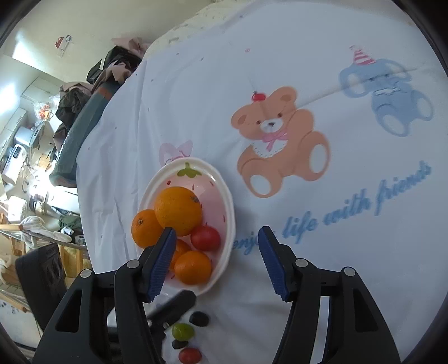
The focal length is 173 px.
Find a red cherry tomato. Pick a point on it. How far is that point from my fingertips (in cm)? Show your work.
Where the fingertips would meet: pixel (218, 233), depth ≈ 12.9 cm
Red cherry tomato: pixel (205, 238), depth ≈ 18.7 cm
Ahead = object depth − fingertip depth = 18.7 − 12.9 = 5.8 cm
Right of the fingertips ≈ -1.4 cm
Down from the fingertips ≈ 2.2 cm
Total distance = √(ahead² + right² + down²) = √(5.8² + (-1.4)² + 2.2²) = 6.4 cm
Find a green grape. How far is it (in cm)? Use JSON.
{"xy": [182, 330], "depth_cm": 16.9}
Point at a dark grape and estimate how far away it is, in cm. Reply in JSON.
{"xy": [198, 319], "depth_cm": 16.7}
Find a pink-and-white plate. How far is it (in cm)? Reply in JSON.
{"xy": [226, 196], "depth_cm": 18.7}
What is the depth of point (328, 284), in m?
0.060
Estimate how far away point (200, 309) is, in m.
0.181
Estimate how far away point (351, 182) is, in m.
0.120
